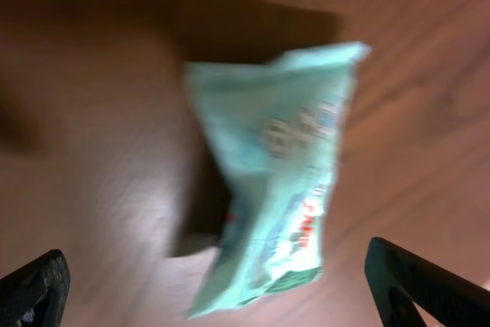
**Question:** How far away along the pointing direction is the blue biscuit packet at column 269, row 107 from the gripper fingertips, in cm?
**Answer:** 5.8 centimeters.

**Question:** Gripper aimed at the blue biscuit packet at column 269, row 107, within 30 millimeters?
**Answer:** No.

